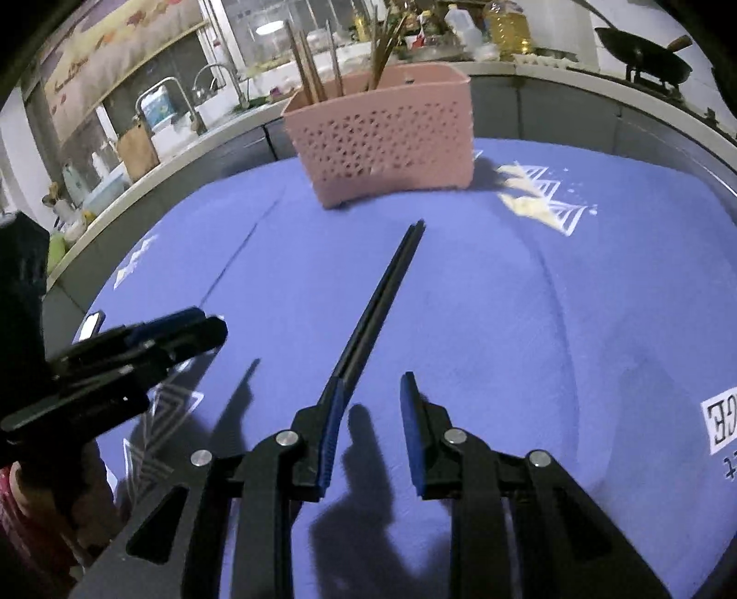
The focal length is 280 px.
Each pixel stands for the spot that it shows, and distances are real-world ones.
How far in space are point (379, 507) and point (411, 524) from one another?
0.054 ft

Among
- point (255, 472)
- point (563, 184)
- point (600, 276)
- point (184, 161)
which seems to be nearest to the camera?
point (255, 472)

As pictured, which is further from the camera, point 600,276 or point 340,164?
point 340,164

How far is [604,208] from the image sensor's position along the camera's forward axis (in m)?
0.183

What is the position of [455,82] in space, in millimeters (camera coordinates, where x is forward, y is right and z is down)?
(161, 68, -186)

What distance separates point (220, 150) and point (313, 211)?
0.577m

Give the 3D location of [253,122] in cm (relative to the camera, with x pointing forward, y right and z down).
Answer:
(55.7, -30.1, -49.6)

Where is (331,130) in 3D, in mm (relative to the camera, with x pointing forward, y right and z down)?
(201, -33, -156)

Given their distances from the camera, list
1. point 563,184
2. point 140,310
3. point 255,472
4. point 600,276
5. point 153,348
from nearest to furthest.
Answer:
point 255,472 → point 153,348 → point 600,276 → point 563,184 → point 140,310

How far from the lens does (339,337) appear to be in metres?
0.165

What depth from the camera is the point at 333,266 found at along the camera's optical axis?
20.6 centimetres

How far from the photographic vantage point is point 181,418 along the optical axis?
0.157 meters

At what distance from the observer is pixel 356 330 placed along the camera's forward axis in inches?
6.43

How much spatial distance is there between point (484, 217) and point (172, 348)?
229 millimetres

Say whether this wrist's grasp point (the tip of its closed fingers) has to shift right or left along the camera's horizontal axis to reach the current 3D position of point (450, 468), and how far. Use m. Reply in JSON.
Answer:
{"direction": "right", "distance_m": 0.022}

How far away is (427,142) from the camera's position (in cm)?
20.7

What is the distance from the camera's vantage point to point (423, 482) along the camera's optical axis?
0.068 meters

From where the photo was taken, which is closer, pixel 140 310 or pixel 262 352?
pixel 262 352

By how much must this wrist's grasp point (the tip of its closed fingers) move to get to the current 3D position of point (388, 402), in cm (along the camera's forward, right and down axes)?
(0.6, 0.7, 0.6)

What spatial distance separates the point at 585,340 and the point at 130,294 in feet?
1.612

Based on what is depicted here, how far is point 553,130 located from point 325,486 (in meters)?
0.901

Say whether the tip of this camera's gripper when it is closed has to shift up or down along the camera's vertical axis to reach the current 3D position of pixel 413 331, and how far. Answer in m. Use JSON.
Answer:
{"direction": "up", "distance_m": 0.028}

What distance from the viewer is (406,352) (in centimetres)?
14.9

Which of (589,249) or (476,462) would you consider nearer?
(476,462)

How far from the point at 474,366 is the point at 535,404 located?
37mm

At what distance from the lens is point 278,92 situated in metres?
0.611

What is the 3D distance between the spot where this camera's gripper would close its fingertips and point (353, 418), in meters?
0.018
